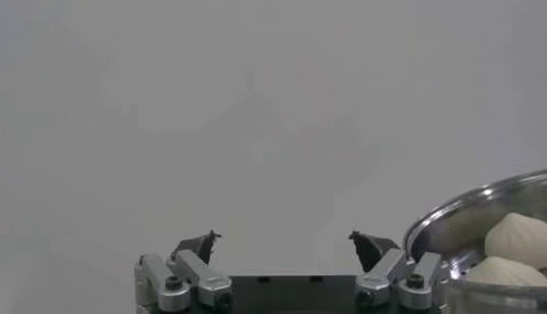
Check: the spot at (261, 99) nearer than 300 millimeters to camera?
No
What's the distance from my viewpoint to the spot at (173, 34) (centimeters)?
62.5 centimeters
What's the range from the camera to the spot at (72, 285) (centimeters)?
64.1 centimeters
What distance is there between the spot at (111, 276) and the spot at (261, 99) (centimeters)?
41.4 centimeters
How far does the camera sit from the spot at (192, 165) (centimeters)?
64.0 centimeters
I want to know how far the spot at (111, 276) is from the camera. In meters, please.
0.644 meters
